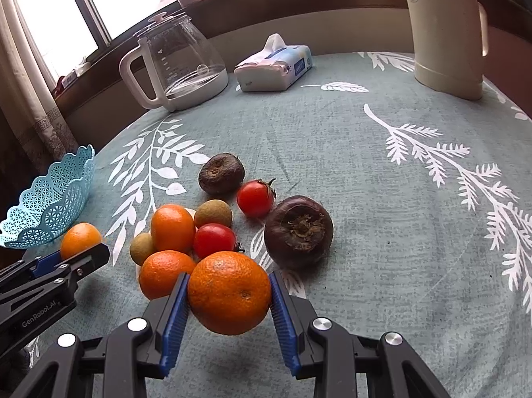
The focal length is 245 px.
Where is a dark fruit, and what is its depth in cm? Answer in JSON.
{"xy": [297, 229], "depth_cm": 13.8}
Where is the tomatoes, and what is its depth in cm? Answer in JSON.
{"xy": [255, 199], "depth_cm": 17.9}
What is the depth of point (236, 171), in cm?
21.0
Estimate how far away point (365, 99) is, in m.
0.242
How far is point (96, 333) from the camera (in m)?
0.159
